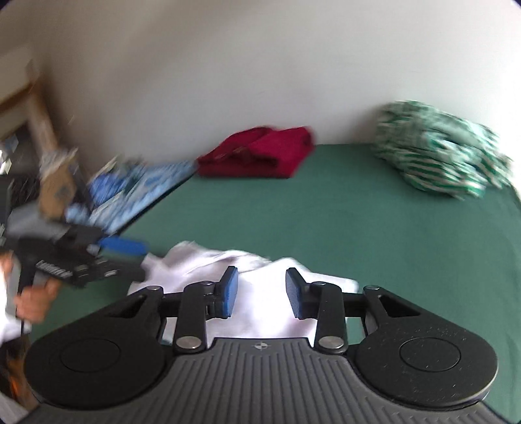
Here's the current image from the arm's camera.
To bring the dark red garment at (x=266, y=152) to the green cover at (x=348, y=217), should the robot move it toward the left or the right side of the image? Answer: Right
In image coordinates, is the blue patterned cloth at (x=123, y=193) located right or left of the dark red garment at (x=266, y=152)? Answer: Left
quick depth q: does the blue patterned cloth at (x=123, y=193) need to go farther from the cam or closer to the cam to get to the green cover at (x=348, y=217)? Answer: Closer
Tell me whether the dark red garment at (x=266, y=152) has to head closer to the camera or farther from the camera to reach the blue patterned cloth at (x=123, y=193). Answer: Farther
